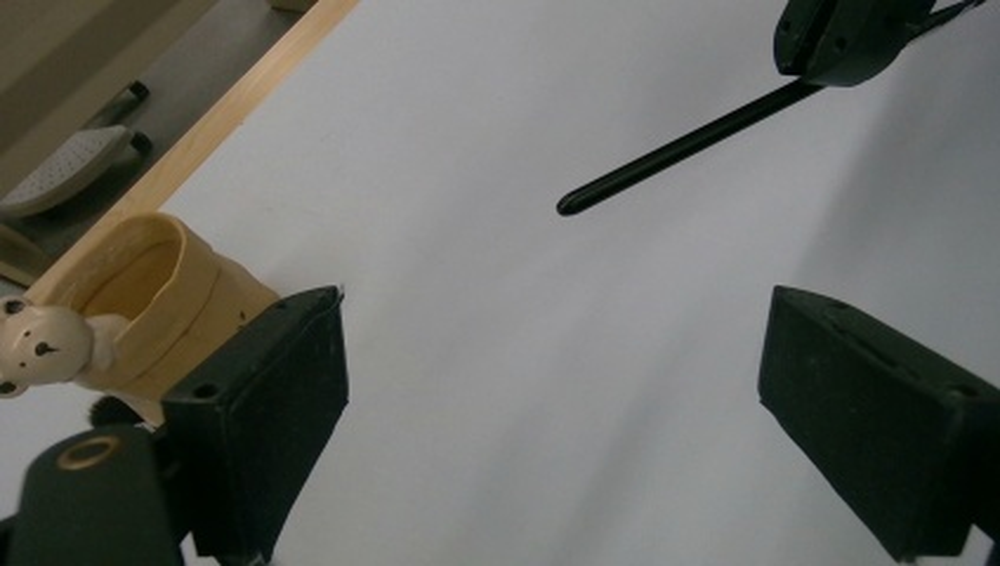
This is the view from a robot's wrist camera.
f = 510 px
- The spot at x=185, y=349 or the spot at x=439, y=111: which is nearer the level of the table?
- the spot at x=439, y=111
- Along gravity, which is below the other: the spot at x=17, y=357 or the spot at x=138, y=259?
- the spot at x=138, y=259
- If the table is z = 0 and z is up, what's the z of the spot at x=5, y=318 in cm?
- about 10.4 centimeters
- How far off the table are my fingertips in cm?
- about 10.3 centimeters
